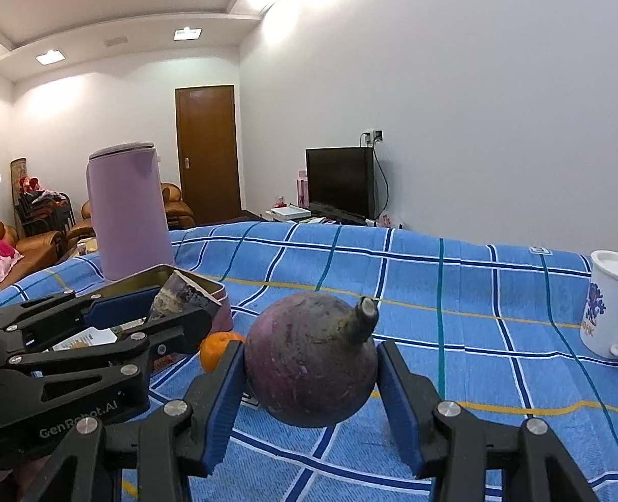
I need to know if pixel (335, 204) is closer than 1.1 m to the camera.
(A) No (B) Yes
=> (A) No
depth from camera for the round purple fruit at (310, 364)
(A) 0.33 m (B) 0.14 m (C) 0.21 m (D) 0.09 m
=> (D) 0.09 m
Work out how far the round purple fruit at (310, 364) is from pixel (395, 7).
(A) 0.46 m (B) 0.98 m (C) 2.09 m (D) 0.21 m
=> (C) 2.09 m
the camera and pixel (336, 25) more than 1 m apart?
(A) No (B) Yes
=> (B) Yes
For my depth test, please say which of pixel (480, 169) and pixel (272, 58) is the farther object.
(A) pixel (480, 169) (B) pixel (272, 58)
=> (B) pixel (272, 58)
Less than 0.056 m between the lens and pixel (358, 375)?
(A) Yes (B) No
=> (B) No
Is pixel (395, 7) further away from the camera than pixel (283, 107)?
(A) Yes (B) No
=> (B) No
